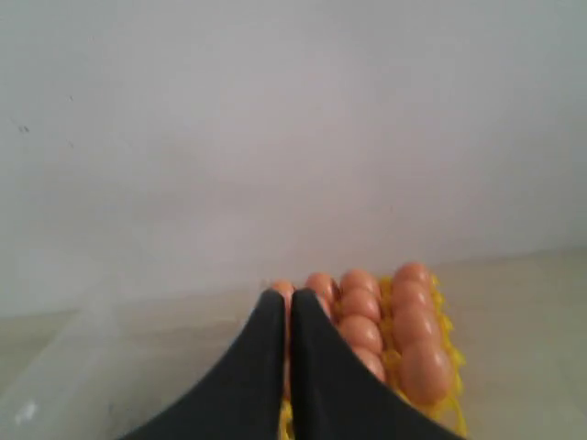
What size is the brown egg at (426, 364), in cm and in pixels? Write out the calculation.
True size ~ 5.0 cm
Opposite edges: (426, 342), (426, 404)
Apparent size = 404 - 342 = 62 px
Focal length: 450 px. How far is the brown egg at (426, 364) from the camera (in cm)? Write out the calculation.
Depth = focal length * true size / apparent size = 450 * 5.0 / 62 = 36.3 cm
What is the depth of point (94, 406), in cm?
51.4
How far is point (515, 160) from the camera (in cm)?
55.8
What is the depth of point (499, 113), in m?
0.540
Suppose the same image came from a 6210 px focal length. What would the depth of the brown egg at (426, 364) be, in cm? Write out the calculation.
Depth = focal length * true size / apparent size = 6210 * 5.0 / 62 = 500.8 cm
